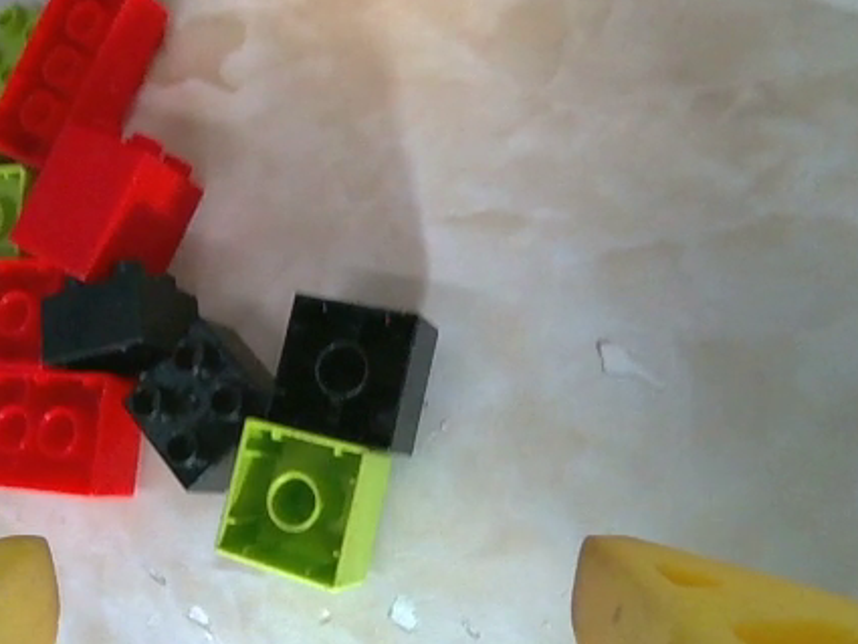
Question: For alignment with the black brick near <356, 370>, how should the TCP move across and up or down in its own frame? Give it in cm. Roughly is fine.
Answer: 1 cm right; 3 cm down.

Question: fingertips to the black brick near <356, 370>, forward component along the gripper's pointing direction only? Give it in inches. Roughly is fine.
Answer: 3 in.

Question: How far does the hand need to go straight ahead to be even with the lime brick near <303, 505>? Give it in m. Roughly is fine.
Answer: 0.07 m.

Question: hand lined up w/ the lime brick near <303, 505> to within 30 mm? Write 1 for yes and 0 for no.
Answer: 0

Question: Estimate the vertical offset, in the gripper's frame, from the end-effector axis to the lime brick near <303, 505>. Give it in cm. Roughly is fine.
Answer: 6 cm down.

